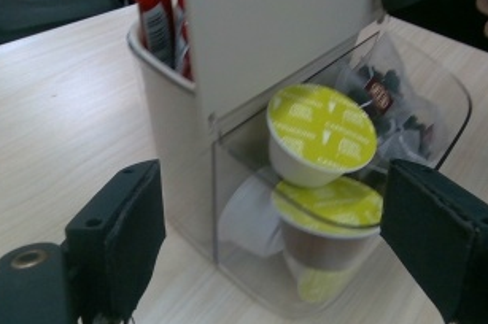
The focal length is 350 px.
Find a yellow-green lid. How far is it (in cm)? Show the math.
Pixel: (320, 126)
Opposite edges: (272, 98), (372, 156)
Apparent size = √((372 − 272)² + (156 − 98)²) = 116 px
Real size ≈ 5.5 cm
Depth = focal length × real size / apparent size = 350 × 5.5 / 116 = 16.6 cm
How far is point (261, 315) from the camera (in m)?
0.216
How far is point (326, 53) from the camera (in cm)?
19.2
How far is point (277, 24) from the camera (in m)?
0.145
